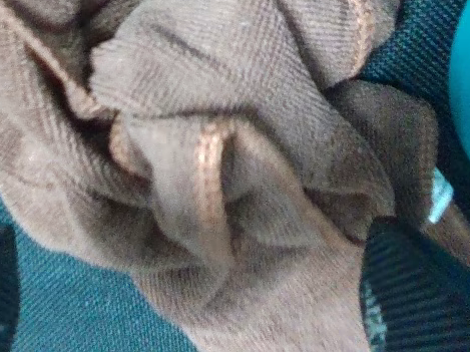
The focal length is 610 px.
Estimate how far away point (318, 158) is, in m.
0.145
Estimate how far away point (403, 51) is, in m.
0.178
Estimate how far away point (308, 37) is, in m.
0.140
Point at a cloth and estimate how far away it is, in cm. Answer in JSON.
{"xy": [191, 101], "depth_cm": 12.9}
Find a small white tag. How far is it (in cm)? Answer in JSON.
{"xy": [441, 197], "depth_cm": 18.1}
